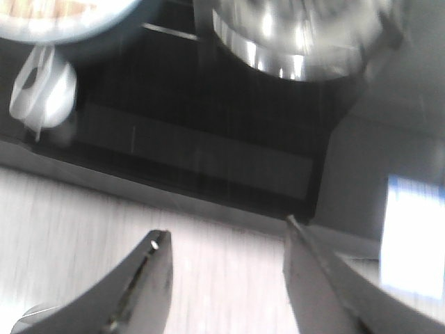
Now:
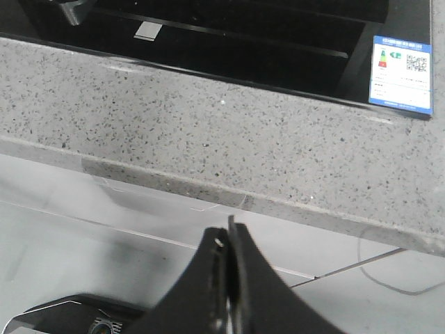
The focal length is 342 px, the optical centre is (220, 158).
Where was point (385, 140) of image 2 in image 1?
hidden
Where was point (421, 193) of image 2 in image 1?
out of view
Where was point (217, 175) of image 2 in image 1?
out of view
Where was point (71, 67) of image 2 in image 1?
[66, 212]
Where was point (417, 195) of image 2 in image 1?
out of view
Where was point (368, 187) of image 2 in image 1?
out of view
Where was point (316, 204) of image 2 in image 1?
out of view
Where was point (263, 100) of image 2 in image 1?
[267, 257]
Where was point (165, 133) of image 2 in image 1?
hidden
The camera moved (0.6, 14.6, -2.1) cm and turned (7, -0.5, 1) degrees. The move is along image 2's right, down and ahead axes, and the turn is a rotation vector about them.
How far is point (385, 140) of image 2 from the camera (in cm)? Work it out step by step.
In image 1: hidden, so can't triangulate
Estimated depth ≈ 24.8 cm
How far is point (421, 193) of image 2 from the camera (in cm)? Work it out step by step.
In image 1: out of view, so can't triangulate
Estimated depth ≈ 23.2 cm
